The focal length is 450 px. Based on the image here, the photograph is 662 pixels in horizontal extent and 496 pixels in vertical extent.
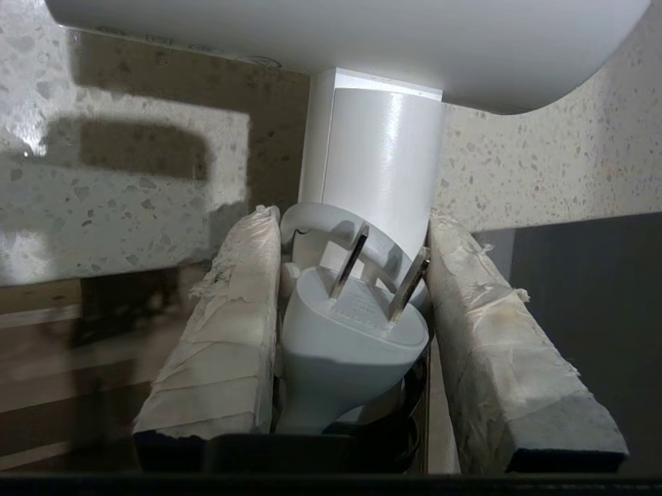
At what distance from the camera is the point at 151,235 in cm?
14.8

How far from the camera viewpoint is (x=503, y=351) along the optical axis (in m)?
0.09

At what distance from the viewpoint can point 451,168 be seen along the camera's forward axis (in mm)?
207

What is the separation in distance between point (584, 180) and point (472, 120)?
3.76 inches

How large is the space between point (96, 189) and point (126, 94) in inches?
1.22

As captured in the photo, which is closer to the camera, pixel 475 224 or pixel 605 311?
pixel 475 224

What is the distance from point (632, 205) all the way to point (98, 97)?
305 mm

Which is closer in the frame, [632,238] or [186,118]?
[186,118]

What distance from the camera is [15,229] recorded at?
0.415 feet

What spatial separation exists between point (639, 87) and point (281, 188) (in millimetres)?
242

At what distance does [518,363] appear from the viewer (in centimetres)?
9.0

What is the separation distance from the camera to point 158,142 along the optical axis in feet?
0.47

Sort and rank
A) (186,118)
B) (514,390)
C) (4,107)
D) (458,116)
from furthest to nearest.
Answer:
(458,116), (186,118), (4,107), (514,390)

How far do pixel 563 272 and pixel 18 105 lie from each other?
732 millimetres

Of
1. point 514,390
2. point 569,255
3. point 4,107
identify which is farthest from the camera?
point 569,255

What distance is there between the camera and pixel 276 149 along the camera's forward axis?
0.17 meters

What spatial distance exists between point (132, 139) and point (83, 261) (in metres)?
0.04

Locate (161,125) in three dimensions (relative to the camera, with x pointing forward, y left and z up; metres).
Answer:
(0.144, 0.056, 0.040)

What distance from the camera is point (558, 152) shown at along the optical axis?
0.800 feet

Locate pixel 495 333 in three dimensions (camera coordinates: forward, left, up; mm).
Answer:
(97, -35, -18)

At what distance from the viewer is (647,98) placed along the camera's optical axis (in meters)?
0.28

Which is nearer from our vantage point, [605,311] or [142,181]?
[142,181]

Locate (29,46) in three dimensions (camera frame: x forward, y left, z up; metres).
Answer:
(0.121, 0.084, 0.056)
